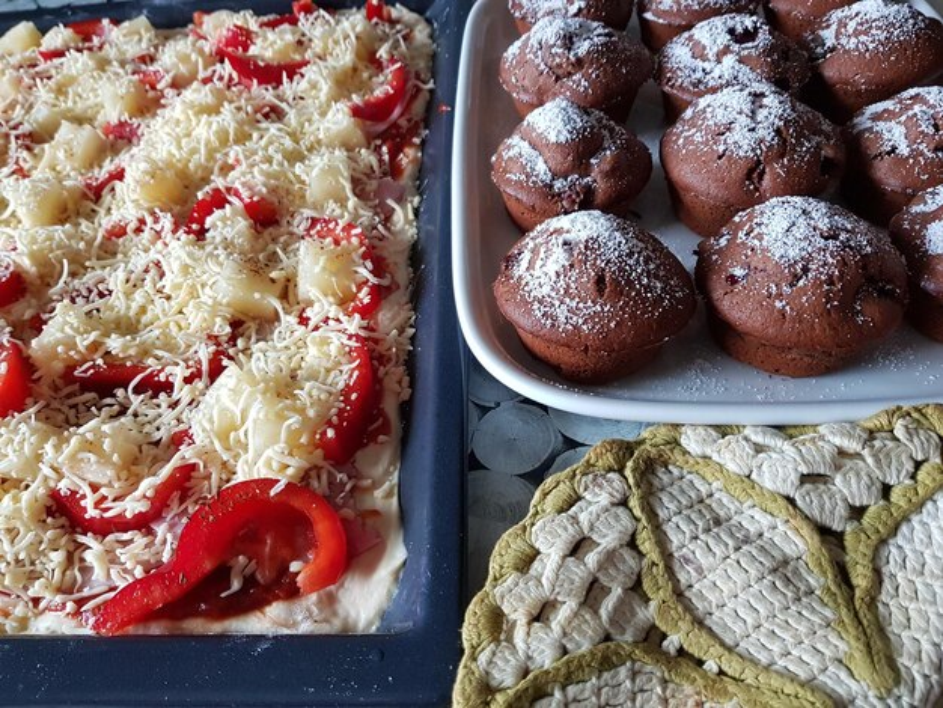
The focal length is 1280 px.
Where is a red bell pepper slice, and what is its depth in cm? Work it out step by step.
Pixel: (228, 543)
Opposite edges: (92, 612), (330, 506)
Size in the image = √((330 − 92)² + (612 − 506)²) = 261 px
Actual size ≈ 8.1 cm
Depth = focal length × actual size / size in the image = 1280 × 8.1 / 261 = 39.7 cm
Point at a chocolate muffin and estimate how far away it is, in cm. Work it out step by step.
Pixel: (800, 286)
Opposite edges: (698, 285), (906, 286)
Size in the image = √((906 − 698)² + (286 − 285)²) = 208 px
Actual size ≈ 6.7 cm
Depth = focal length × actual size / size in the image = 1280 × 6.7 / 208 = 41.2 cm
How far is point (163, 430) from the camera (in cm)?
43.1
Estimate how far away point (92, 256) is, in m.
0.495
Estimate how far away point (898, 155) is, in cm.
45.5
